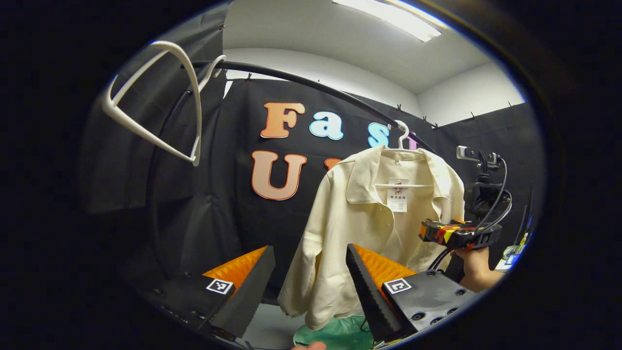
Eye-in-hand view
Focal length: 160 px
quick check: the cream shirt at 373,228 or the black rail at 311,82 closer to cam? the black rail
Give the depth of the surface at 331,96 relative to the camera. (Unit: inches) 38.7 in
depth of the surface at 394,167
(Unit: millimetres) 337 mm
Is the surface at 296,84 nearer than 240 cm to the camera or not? yes
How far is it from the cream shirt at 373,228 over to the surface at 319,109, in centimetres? 91.5 cm
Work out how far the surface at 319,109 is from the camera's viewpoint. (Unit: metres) 0.955 m
